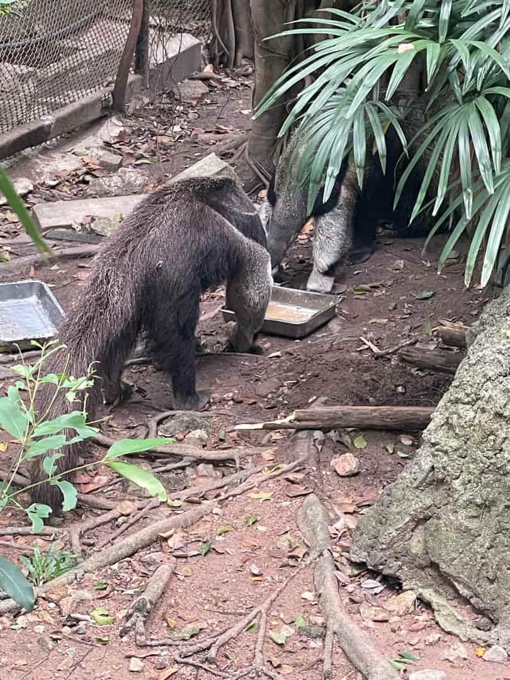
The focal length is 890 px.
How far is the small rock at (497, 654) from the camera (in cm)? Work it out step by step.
Opposite edges: (482, 656), (508, 656)
Real size ≈ 8.4 cm
Size in the image = 508 − 482 = 26 px
Distance from the camera = focal length × real size ÷ size in the image = 890 × 8.4 ÷ 26 = 287.5 cm
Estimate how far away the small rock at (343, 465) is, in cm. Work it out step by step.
Opposite edges: (330, 465), (360, 465)
Real size ≈ 13.7 cm
Size in the image = 360 − 330 = 30 px
Distance from the camera = focal length × real size ÷ size in the image = 890 × 13.7 ÷ 30 = 406.4 cm
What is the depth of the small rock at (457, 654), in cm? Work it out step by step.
Opposite edges: (441, 654), (469, 654)
Real size ≈ 9.1 cm
Size in the image = 469 − 441 = 28 px
Distance from the camera = focal length × real size ÷ size in the image = 890 × 9.1 ÷ 28 = 289.2 cm
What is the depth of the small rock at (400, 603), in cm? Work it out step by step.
Opposite edges: (383, 607), (416, 596)
Real size ≈ 12.5 cm
Size in the image = √((416 − 383)² + (607 − 596)²) = 35 px
Distance from the camera = focal length × real size ÷ size in the image = 890 × 12.5 ÷ 35 = 317.9 cm
